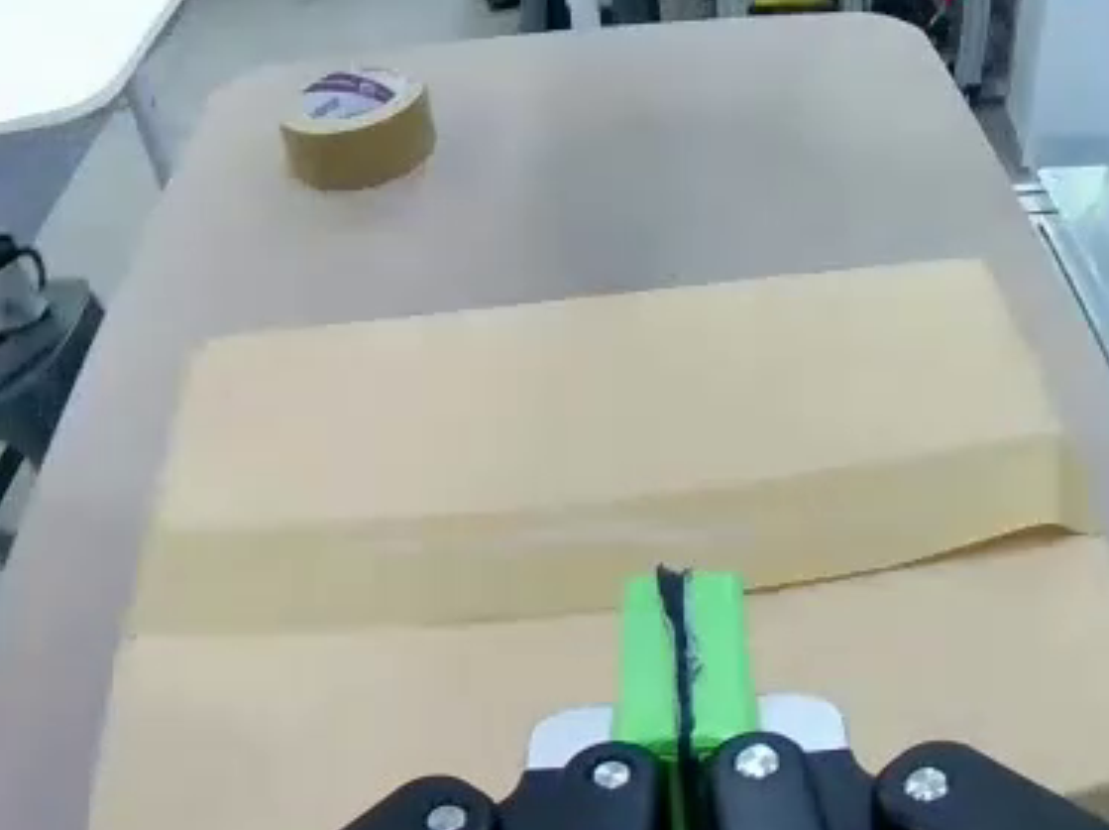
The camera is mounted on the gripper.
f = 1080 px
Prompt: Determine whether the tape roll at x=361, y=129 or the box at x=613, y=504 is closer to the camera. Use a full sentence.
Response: Of the tape roll at x=361, y=129 and the box at x=613, y=504, the shallower in depth is the box.

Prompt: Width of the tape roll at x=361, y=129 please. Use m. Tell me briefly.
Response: Edge to edge, the tape roll at x=361, y=129 spans 0.10 m.

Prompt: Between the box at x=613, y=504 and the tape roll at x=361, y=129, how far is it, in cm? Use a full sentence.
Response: The actual distance between the tape roll at x=361, y=129 and the box at x=613, y=504 is close to 41 cm.

